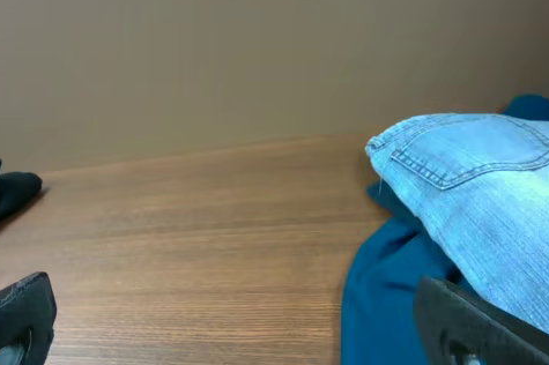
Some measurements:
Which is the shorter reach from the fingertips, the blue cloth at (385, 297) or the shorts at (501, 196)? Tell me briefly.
Should be the blue cloth.
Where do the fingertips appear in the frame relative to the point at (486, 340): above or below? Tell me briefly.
The fingertips appear above the point at (486, 340) in the frame.
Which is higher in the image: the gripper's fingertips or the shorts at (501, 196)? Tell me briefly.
The shorts at (501, 196) is higher in the image.
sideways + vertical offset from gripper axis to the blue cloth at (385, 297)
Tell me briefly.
You'd move 4.2 inches to the right and 5.6 inches down.
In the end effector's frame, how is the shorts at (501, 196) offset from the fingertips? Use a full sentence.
It's 7.6 inches to the right, 2.9 inches down and 6.8 inches forward in the gripper's frame.
